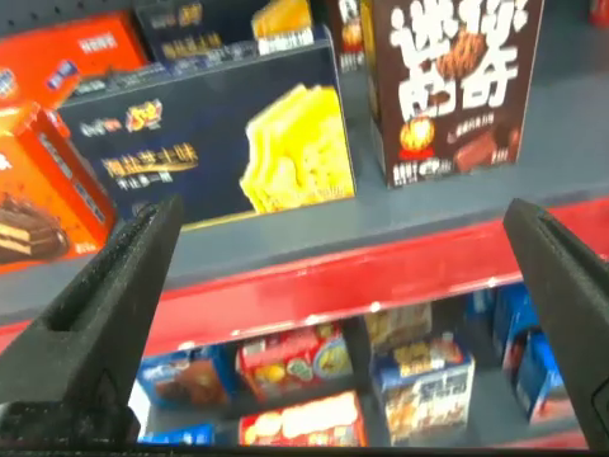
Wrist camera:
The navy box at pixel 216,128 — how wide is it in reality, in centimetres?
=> 10.8 centimetres
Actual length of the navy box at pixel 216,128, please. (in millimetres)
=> 161 millimetres
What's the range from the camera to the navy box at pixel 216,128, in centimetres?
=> 24.7 centimetres
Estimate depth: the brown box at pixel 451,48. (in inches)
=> 8.9 inches
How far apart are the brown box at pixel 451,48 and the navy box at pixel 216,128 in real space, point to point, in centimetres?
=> 14.0 centimetres
